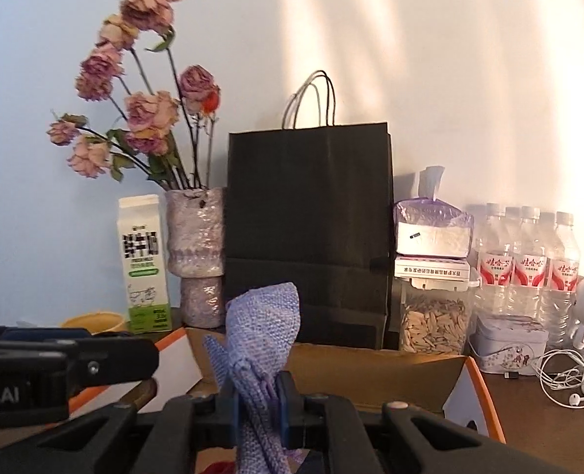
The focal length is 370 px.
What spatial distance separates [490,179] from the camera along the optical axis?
0.529m

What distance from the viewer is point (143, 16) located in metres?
0.365

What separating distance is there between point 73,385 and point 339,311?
1.505ft

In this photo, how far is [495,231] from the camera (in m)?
0.510

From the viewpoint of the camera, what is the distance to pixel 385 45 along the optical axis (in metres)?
0.554

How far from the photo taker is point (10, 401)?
0.208ft

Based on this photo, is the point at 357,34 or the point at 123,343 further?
the point at 357,34

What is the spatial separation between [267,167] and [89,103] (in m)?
0.582

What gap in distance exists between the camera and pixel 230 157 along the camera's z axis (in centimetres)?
56.1

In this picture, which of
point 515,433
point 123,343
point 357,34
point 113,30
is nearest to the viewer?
point 123,343

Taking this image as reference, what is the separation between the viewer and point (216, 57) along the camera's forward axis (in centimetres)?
65.4

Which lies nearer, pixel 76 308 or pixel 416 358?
pixel 416 358

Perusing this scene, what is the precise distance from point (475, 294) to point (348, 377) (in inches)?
10.44

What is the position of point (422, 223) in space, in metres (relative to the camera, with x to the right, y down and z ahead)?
(0.166, -0.021, 0.443)

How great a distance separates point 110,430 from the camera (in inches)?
2.55

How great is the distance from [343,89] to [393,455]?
604 mm

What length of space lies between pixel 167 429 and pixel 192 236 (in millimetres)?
527

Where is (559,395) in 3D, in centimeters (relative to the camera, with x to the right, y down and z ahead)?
(35.2, 18.2, 34.2)

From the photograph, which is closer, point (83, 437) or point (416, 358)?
point (83, 437)

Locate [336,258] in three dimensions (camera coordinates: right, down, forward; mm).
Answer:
(62, 30, 514)

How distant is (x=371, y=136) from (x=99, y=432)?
47.1cm

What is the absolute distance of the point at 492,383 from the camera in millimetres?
400

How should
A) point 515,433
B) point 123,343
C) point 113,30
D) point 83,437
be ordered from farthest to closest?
point 113,30 → point 515,433 → point 123,343 → point 83,437
